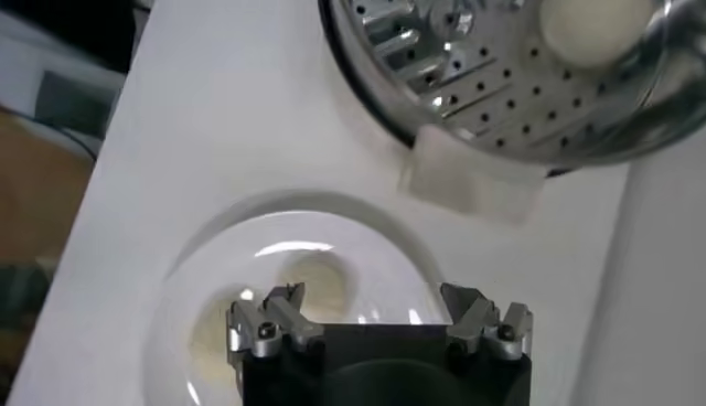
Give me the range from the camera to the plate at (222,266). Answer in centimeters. Somewhere near 38cm.
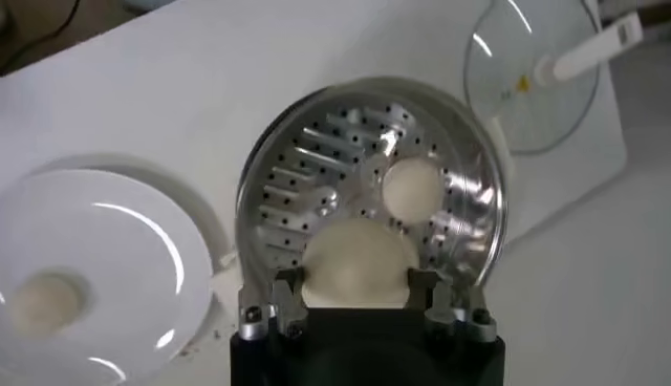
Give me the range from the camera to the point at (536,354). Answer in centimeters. Somewhere near 57cm.
